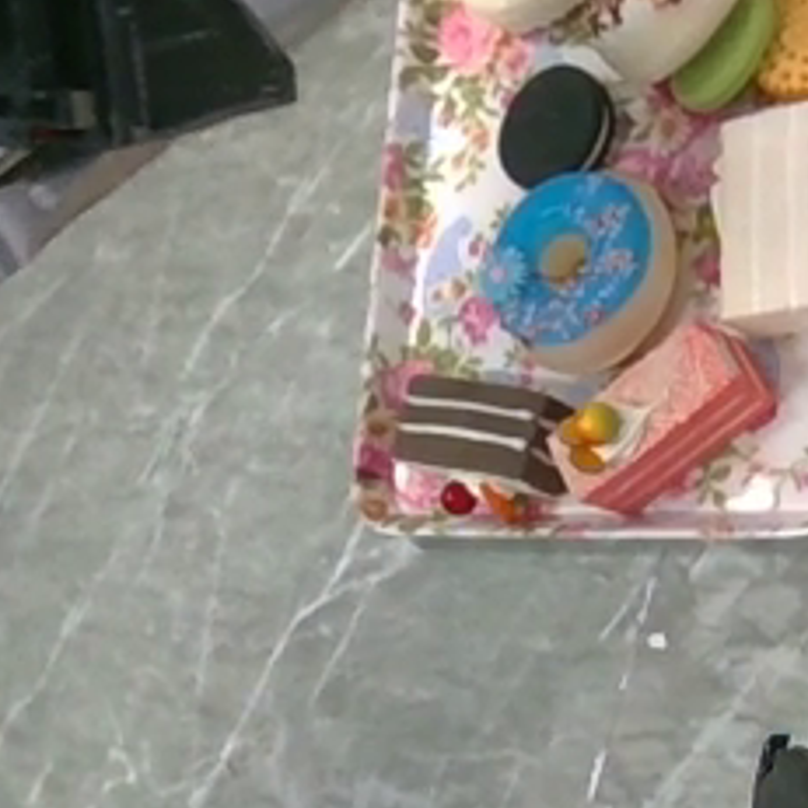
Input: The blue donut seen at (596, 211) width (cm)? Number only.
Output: 6.1
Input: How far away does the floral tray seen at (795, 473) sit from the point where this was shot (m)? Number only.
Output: 0.435
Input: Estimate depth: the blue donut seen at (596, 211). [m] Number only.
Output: 0.459
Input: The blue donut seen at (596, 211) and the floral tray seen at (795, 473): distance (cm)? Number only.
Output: 11.0
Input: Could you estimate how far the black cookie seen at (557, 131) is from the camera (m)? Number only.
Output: 0.497
